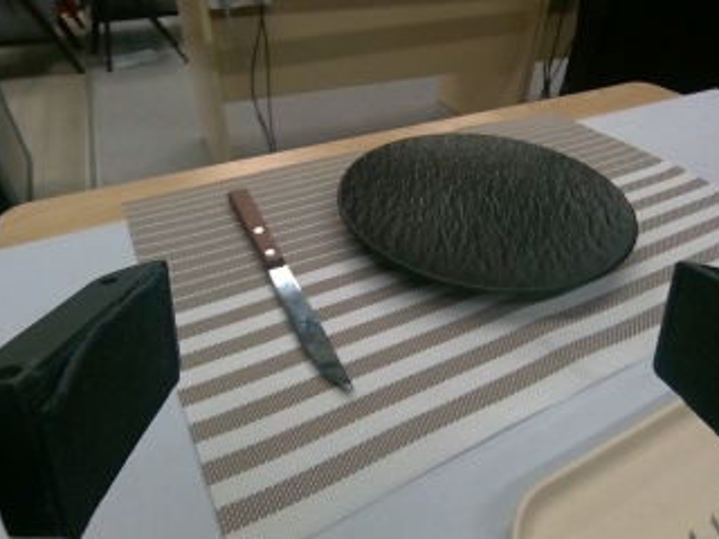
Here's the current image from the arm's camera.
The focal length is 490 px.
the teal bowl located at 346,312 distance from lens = not in this picture
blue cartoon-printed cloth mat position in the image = blue cartoon-printed cloth mat not found
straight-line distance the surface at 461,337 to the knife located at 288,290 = 106mm
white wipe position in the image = white wipe not visible
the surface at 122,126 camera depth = 2156mm
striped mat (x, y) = 450,360
